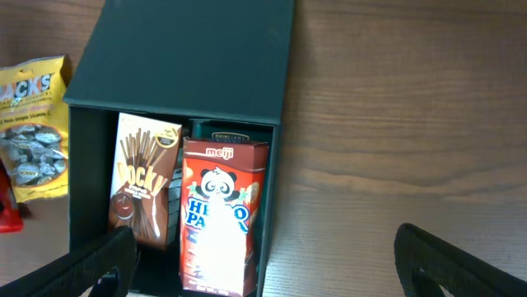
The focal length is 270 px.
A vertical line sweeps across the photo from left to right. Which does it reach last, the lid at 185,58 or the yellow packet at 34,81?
the lid
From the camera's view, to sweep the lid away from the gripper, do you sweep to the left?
yes
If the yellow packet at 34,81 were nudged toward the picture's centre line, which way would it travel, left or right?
right
